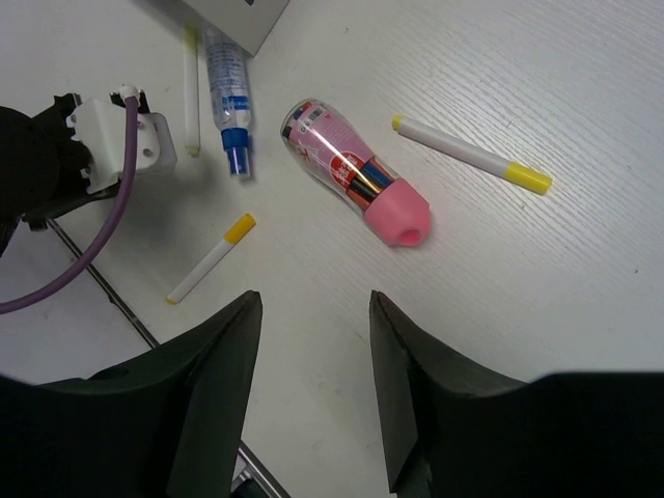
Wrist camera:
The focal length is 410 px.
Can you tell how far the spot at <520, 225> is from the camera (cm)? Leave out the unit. 28.9
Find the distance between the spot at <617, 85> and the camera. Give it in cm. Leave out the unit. 26.6
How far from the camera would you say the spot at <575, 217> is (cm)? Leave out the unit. 27.7
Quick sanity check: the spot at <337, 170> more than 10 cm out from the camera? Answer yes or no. yes
